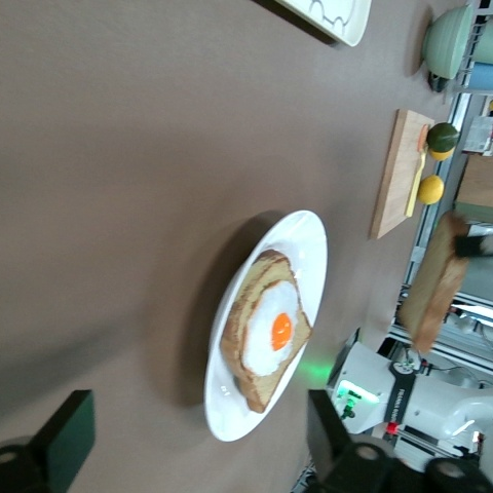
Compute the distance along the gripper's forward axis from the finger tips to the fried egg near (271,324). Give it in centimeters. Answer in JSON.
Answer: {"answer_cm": 19.2}
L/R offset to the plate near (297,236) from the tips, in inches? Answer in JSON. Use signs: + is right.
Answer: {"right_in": 3.1}
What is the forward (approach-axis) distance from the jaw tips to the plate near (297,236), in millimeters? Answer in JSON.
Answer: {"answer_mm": 225}
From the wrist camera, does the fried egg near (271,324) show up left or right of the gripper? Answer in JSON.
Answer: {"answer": "right"}
